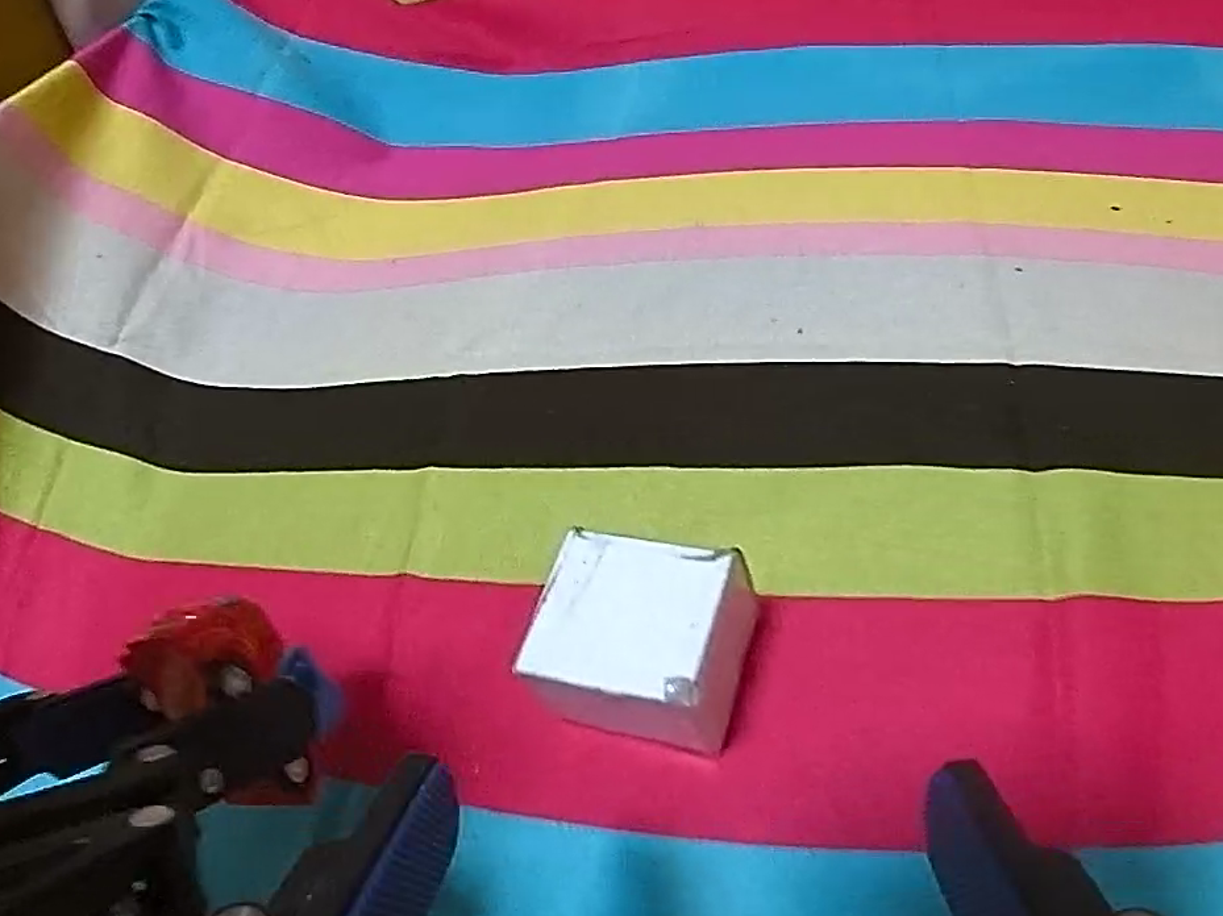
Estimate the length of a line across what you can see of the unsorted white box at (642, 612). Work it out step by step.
Actual size ≈ 4.6 cm
Edges: (611, 730), (662, 542)
Size in the image = √((662 − 611)² + (730 − 542)²) = 195 px
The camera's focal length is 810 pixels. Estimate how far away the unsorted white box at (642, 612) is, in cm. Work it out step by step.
Depth = focal length × actual size ÷ size in the image = 810 × 4.6 ÷ 195 = 19.1 cm
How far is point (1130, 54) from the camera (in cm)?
32.0
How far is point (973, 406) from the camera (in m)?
0.24
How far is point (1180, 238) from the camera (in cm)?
26.7
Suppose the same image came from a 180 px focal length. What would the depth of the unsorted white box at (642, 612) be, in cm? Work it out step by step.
Depth = focal length × actual size ÷ size in the image = 180 × 4.6 ÷ 195 = 4.2 cm
